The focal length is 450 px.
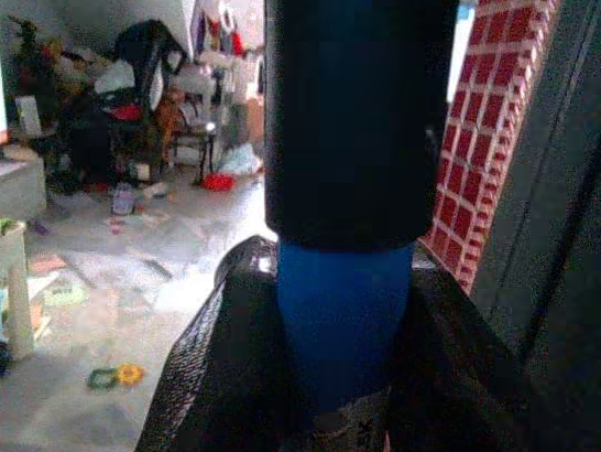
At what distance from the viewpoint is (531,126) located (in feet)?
1.569

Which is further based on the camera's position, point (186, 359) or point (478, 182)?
point (478, 182)

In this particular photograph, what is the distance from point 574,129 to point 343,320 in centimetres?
50.8

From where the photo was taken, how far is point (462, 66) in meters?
0.625

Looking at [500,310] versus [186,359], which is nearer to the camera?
[186,359]

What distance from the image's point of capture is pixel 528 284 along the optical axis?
54.6cm

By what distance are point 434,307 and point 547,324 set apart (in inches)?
22.48

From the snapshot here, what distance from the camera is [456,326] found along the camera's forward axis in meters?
0.066

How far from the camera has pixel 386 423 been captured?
0.081 m

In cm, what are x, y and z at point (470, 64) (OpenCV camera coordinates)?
(22.7, -21.5, 60.6)

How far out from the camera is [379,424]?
0.079 meters

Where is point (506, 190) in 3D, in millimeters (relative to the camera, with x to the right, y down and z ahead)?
(230, -40, 506)

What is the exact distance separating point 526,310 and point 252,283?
57.3cm

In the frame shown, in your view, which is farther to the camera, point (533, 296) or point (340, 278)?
point (533, 296)

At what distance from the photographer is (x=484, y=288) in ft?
1.815

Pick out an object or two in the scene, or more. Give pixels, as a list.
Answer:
- pale floor (113, 377)

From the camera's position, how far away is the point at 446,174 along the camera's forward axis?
2.067 ft
